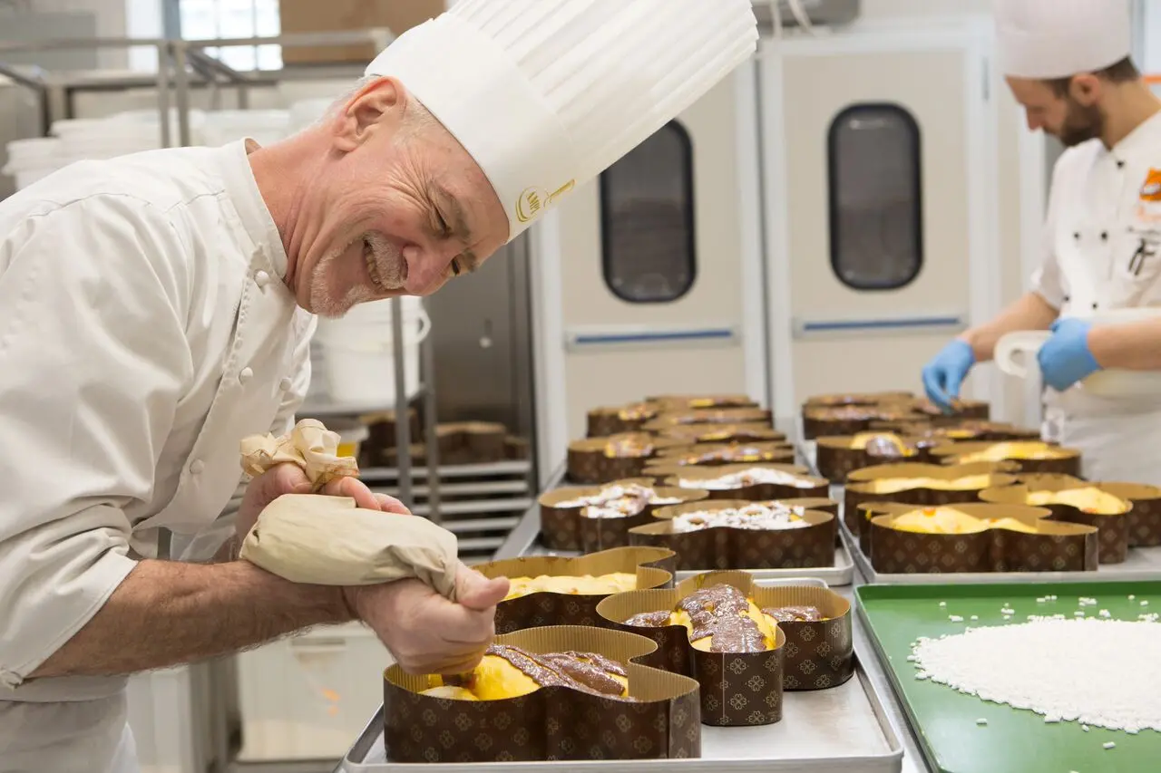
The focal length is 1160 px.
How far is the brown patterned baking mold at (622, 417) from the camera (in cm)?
341.0
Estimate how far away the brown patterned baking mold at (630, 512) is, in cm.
188.6
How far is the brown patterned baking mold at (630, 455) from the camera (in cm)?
266.4
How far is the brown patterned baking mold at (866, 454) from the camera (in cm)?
253.1
